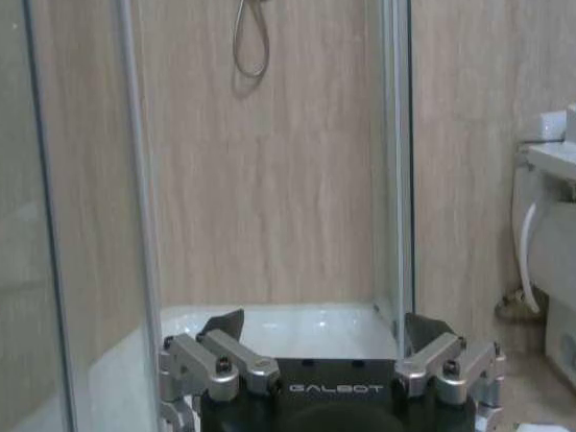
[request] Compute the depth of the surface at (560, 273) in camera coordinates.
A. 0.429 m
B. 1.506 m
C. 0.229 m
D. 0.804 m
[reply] D
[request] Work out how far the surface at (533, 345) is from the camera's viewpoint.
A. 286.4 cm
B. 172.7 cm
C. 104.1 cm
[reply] C
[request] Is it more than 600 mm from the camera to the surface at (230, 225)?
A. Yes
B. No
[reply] A
